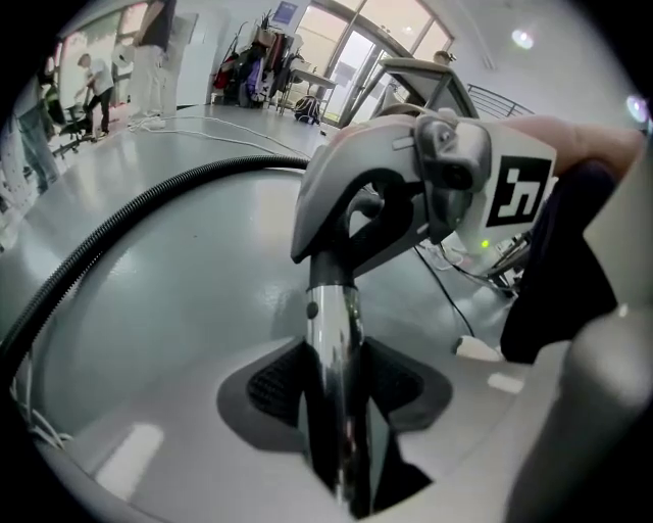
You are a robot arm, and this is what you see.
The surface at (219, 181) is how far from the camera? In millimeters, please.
That's 293 mm.
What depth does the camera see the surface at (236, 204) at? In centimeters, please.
27.0 cm, roughly.
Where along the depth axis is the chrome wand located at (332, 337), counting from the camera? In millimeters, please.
65 mm from the camera.
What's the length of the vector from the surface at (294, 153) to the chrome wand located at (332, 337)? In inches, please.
Around 29.2 in.
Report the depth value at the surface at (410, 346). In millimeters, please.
Close to 225 mm.
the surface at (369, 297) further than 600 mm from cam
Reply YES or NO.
NO
